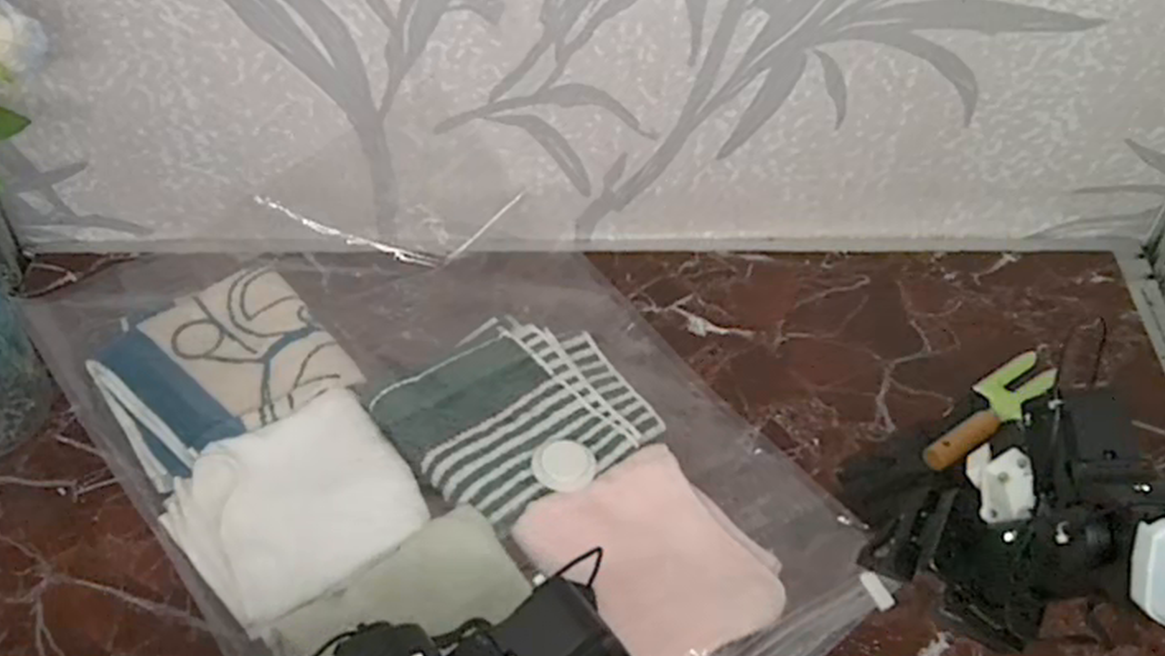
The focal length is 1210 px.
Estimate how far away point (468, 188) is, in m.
1.214
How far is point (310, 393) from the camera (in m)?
1.069
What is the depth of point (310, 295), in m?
1.175
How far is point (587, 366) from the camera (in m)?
1.125
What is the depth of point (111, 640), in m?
0.961
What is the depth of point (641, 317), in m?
1.168
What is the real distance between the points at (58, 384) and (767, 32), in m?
0.712
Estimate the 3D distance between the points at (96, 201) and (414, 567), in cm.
54.7
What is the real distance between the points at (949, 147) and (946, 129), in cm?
1.9
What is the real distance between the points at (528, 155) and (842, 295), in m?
0.340
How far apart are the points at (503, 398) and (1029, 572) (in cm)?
46.3
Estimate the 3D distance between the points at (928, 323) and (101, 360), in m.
0.780
